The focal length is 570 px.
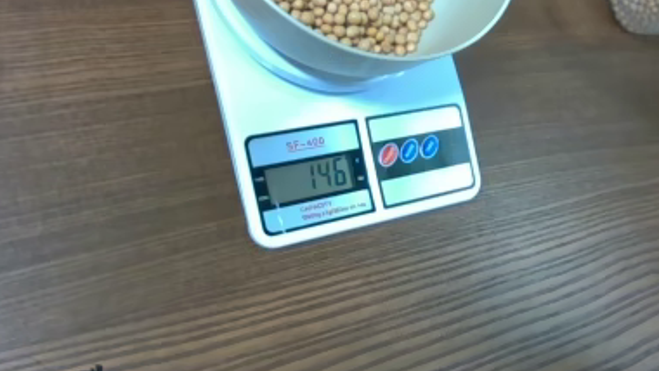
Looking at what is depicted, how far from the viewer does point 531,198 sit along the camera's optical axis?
384 mm

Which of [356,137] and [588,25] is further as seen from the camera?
[588,25]

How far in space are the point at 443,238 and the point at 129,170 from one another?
0.620 feet

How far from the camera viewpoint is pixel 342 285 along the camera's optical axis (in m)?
0.330

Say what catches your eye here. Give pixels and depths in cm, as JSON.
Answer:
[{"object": "scale", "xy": [425, 155], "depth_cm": 34.4}]

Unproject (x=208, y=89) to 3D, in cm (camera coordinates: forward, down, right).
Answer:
(33.1, -5.4, -6.8)

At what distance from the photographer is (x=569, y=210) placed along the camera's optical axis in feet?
1.288

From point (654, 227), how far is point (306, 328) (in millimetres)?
288

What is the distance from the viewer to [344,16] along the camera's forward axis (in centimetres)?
30.0

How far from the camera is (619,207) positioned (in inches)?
16.06

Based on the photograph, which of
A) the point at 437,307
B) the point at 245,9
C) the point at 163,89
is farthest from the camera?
the point at 437,307

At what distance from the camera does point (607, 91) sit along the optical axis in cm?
42.8

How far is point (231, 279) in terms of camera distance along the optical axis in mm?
312

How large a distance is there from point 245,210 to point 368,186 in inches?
2.86

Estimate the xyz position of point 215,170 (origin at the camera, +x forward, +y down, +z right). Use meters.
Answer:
(0.322, -0.008, -0.062)

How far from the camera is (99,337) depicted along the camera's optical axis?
28.7cm

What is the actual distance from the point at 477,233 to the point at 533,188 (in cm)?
5.9

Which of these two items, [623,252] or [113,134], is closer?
[113,134]
